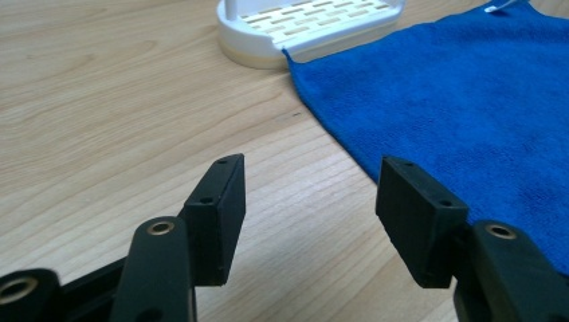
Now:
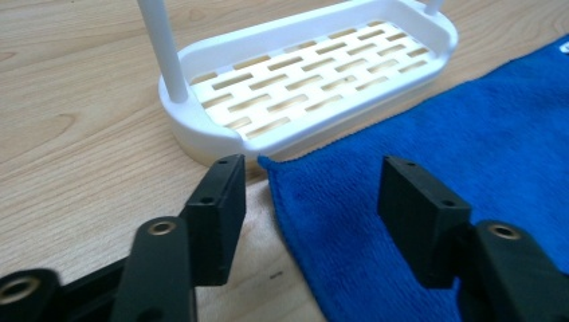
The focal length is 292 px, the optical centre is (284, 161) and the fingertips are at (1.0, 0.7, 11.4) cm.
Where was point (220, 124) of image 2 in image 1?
[258, 30]
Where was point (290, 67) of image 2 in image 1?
[305, 5]
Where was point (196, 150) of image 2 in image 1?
[239, 51]
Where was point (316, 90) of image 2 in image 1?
[323, 16]
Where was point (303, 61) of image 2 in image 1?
[313, 2]
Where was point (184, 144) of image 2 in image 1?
[230, 48]
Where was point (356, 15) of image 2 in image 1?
out of view
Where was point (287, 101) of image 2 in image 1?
[306, 20]
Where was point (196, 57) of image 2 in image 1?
out of view
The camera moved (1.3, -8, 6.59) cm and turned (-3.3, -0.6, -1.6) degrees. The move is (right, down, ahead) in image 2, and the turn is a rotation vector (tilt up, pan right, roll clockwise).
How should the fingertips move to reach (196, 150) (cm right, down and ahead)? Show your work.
Match in image 1: (239, 51)
Lens distortion: small
With the camera's turn undone = (239, 51) rotated by (3.3, 0.6, 1.6) degrees = (244, 30)
Parallax in y = 30 - 150 = -120 px
Pixels from centre = 30 - 161 = -131 px
Depth = (focal length × move down - pixels from centre × move ahead) / parallax = (292 × (-8) - (-131) × 6.59) / (-120) = (-2336 - (-863.29)) / (-120) = -1472.71 / (-120) = 12.3 cm
Right of the camera = (x - centre x) × depth / focal length = (196 - 284) × 12.3 / 292 = -3.7 cm
Down from the camera = (y - centre y) × depth / focal length = (150 - 161) × 12.3 / 292 = -0.5 cm
From the fingertips = (right, down, depth) - fingertips = (-3.7, -0.5, 12.3) - (1.0, 0.7, 11.4) = (-4.7, -1.2, 0.9) cm
Would closing now pinch that exact spot? maybe
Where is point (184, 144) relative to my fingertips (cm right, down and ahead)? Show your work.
Match in image 1: (230, 48)
Lens distortion: small
With the camera's turn undone = (230, 48) rotated by (3.3, 0.6, 1.6) degrees = (235, 27)
Parallax in y = 27 - 144 = -117 px
Pixels from centre = 27 - 161 = -134 px
Depth = (focal length × move down - pixels from centre × move ahead) / parallax = (292 × (-8) - (-134) × 6.59) / (-117) = (-2336 - (-883.06)) / (-117) = -1452.94 / (-117) = 12.4 cm
Right of the camera = (x - centre x) × depth / focal length = (184 - 284) × 12.4 / 292 = -4.2 cm
Down from the camera = (y - centre y) × depth / focal length = (144 - 161) × 12.4 / 292 = -0.7 cm
From the fingertips = (right, down, depth) - fingertips = (-4.2, -0.7, 12.4) - (1.0, 0.7, 11.4) = (-5.2, -1.4, 1.0) cm
Would closing now pinch that exact spot? no
